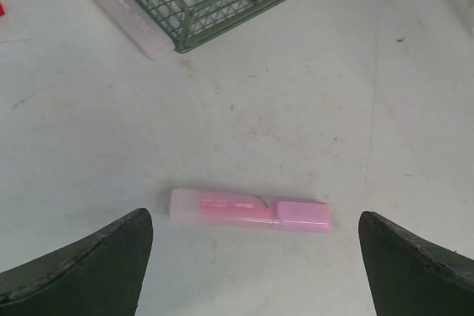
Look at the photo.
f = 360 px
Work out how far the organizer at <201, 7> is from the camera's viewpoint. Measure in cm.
The range from the camera to the organizer at <201, 7> is 26.5 cm.
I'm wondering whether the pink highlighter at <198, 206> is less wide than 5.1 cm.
yes
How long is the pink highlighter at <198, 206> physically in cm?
A ruler laid along the pink highlighter at <198, 206> would read about 11.5 cm.
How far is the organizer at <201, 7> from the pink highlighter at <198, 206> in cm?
The distance separating the organizer at <201, 7> and the pink highlighter at <198, 206> is roughly 14.6 cm.
